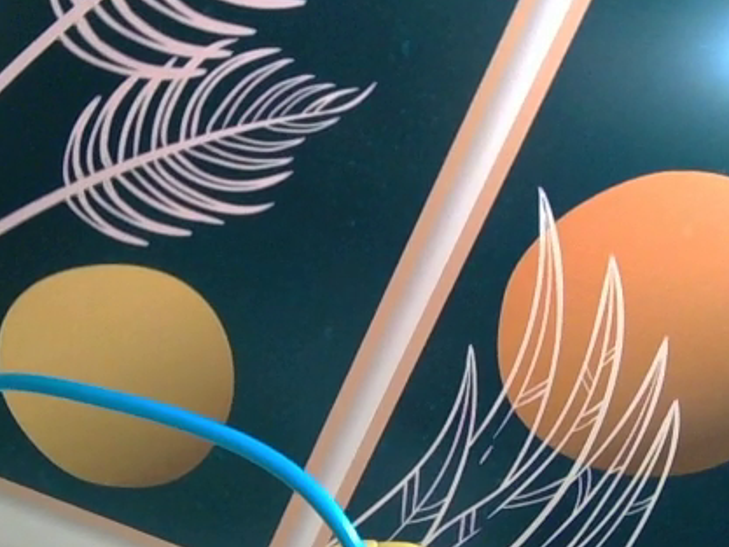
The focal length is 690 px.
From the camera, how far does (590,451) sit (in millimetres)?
509

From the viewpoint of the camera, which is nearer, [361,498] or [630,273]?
[630,273]

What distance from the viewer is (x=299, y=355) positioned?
0.499 meters

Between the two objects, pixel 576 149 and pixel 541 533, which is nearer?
pixel 576 149

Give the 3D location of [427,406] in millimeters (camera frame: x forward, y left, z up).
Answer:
(504, -46, -98)

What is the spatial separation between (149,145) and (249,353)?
0.159 meters

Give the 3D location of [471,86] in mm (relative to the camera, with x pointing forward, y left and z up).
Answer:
(457, -69, 121)

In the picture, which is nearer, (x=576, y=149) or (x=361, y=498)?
(x=576, y=149)

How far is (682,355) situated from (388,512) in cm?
24.7

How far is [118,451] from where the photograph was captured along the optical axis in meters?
0.517

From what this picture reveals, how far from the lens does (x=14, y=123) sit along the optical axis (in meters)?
0.469

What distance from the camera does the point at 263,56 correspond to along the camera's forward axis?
0.457 metres

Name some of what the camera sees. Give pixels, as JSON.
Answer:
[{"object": "blue cable", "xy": [128, 402]}]

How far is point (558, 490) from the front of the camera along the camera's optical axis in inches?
20.31

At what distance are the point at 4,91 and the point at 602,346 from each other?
1.459 ft

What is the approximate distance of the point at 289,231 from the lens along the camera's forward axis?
1.576ft

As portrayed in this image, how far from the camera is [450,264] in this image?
482 mm

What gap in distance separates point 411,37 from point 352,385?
24.1cm
